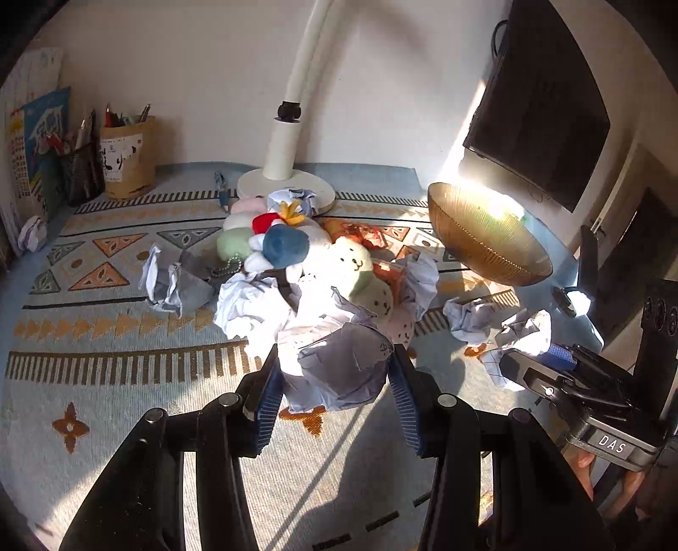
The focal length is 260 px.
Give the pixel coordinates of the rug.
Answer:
[106, 382]

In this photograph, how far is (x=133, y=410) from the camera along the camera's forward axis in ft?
0.427

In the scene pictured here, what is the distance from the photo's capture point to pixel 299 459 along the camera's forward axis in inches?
5.81

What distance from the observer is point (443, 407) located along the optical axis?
2.77 inches

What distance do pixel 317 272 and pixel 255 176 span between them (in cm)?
28.2

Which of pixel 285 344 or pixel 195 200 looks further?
pixel 195 200

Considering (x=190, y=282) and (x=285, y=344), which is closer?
(x=285, y=344)

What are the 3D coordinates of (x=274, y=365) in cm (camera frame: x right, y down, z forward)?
(-2.4, 3.2, 9.7)

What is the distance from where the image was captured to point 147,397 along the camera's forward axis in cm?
14.2

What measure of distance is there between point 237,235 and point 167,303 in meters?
0.100

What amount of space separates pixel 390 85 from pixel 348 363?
0.524 m

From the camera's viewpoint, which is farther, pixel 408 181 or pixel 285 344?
pixel 408 181

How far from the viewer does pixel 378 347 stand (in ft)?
0.340

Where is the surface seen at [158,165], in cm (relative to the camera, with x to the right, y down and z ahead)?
(-32.1, -21.2, 35.6)

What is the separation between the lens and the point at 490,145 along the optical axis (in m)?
0.442

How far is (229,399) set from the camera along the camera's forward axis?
7.6 cm

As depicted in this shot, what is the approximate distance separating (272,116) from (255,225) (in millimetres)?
290

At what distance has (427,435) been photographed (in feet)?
0.209
